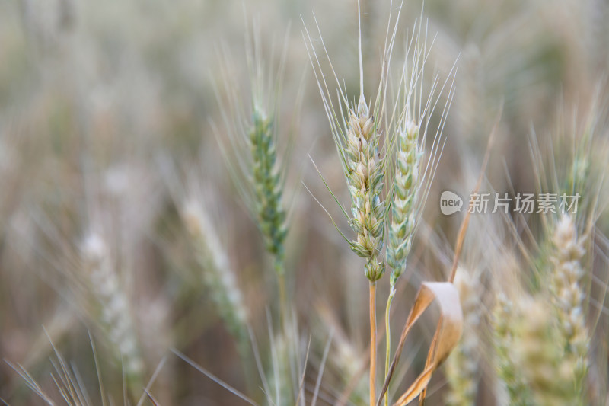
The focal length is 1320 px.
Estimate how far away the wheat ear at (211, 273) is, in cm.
80.8
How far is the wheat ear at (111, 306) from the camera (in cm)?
77.7
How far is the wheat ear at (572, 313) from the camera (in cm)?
64.8
